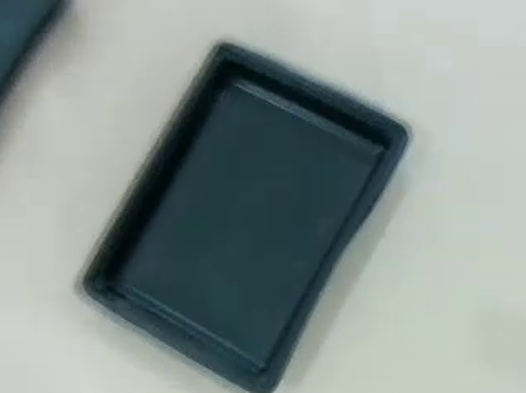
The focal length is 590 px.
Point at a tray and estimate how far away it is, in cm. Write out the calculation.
Pixel: (269, 168)
Opposite edges: (172, 345), (314, 83)
Size in pixels = √((314 - 172)² + (345 - 83)²) = 298 px
Actual size ≈ 18.4 cm
Distance = focal length × actual size / size in pixels = 590 × 18.4 / 298 = 36.4 cm
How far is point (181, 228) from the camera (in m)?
0.382
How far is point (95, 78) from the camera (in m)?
0.396
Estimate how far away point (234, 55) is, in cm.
36.2
